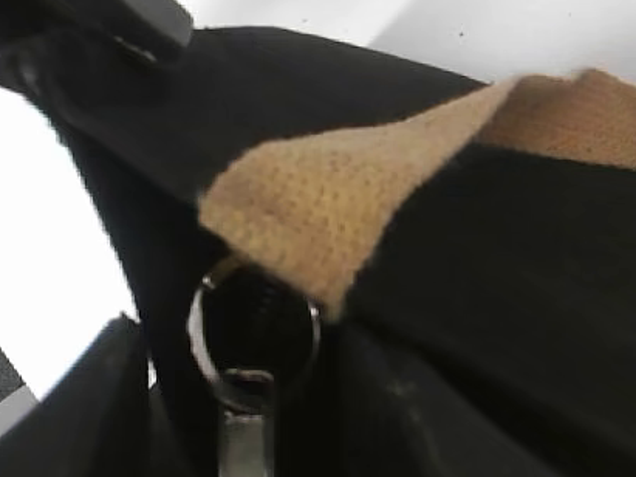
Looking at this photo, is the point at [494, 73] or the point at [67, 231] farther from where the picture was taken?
the point at [67, 231]
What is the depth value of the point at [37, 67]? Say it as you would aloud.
ten centimetres
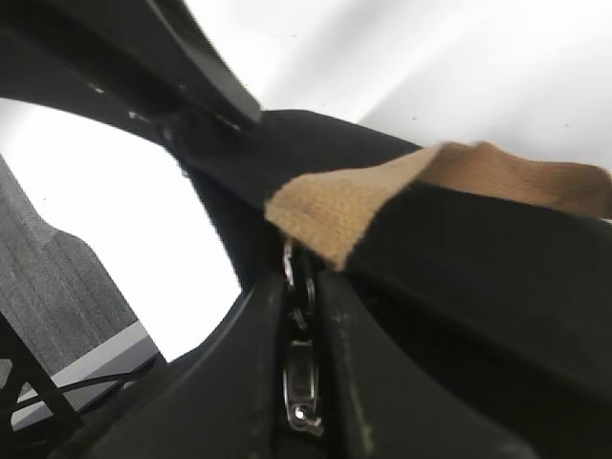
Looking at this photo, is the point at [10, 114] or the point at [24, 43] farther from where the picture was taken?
the point at [10, 114]
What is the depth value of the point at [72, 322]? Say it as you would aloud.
one hundred thirty-five centimetres
